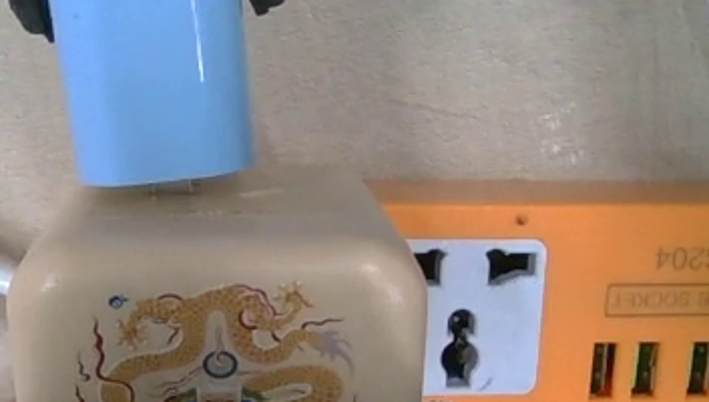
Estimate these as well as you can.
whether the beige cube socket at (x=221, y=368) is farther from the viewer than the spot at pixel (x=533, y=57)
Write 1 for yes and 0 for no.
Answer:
0
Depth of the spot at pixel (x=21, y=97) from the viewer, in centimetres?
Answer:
19.1 centimetres.
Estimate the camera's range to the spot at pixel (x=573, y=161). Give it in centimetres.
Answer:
21.0 centimetres.
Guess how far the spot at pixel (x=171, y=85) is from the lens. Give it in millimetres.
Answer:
116 millimetres.
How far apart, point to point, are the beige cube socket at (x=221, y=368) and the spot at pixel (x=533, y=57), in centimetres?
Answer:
12.3 centimetres.
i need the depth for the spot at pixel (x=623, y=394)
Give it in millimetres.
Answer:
189 millimetres.
